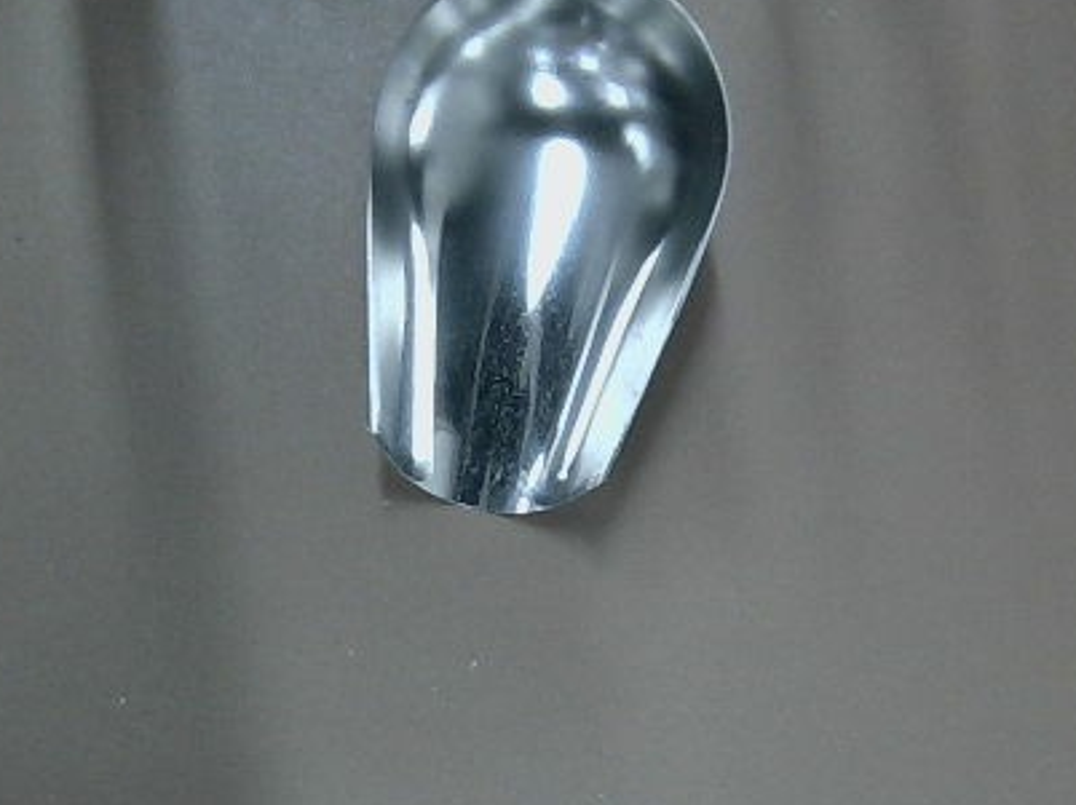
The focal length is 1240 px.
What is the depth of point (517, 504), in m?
0.353
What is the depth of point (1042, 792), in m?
0.373
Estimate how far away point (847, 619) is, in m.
0.372
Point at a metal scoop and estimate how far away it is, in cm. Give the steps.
Position in the image: (550, 119)
Endpoints: (369, 215), (708, 235)
Span in pixels = √((708 - 369)² + (235 - 215)²) = 340 px
Physical span ≈ 9.3 cm
Depth = focal length × physical span / span in pixels = 1240 × 9.3 / 340 = 33.9 cm
